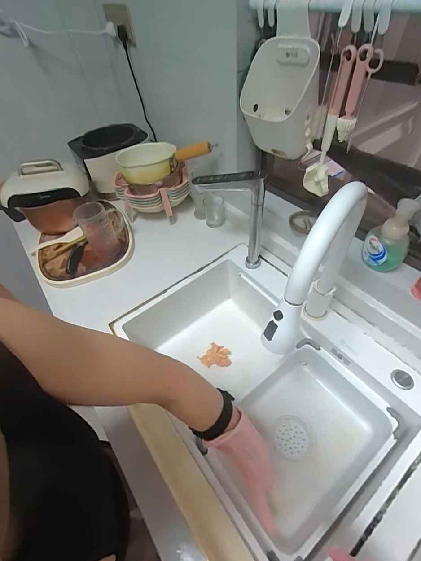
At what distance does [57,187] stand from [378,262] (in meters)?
0.835

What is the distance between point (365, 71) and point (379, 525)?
0.707 meters

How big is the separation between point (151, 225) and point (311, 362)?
66.2cm

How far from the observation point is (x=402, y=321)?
54.8 cm

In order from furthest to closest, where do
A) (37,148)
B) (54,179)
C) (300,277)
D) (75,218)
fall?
(37,148), (54,179), (75,218), (300,277)

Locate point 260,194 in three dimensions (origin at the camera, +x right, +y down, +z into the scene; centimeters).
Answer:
(10.7, -18.6, 56.9)

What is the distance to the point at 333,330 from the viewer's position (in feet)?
2.032

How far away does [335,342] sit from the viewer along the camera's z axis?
0.595 m

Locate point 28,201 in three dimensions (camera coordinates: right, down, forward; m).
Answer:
(-0.516, -0.223, 0.746)

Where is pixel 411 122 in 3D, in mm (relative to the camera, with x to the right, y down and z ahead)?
(977, -770, 1282)

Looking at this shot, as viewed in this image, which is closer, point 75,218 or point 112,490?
point 112,490

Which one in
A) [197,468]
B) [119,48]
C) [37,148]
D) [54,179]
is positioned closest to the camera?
[197,468]

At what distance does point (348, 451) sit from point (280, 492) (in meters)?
0.170

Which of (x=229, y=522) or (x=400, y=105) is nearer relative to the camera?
(x=229, y=522)

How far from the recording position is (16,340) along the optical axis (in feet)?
0.629

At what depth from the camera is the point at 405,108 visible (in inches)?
42.39

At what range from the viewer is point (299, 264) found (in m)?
0.331

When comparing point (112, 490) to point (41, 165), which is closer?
point (112, 490)

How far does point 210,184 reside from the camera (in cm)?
60.2

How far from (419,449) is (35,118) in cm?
140.1

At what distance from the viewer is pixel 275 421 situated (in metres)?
0.631

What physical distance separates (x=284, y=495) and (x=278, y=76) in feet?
2.896

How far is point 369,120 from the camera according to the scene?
1073 millimetres
